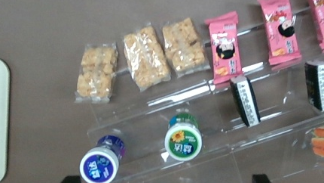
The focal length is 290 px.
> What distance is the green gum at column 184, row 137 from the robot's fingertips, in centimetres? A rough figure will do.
28
